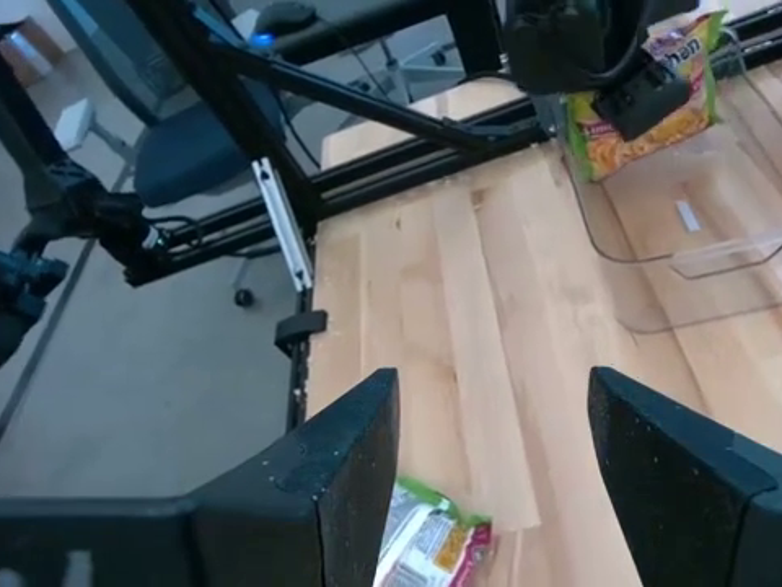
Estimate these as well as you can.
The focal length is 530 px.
the packet located at (685, 46) relative to gripper ... Right: 17 centimeters; up: 10 centimeters; forward: 35 centimeters
